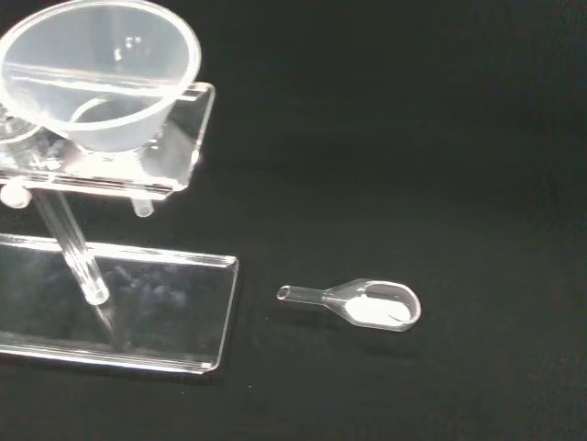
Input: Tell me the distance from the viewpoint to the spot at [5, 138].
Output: 271 millimeters
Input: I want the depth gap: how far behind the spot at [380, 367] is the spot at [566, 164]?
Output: 128 millimeters
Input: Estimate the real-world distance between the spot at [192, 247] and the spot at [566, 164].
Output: 351 millimeters
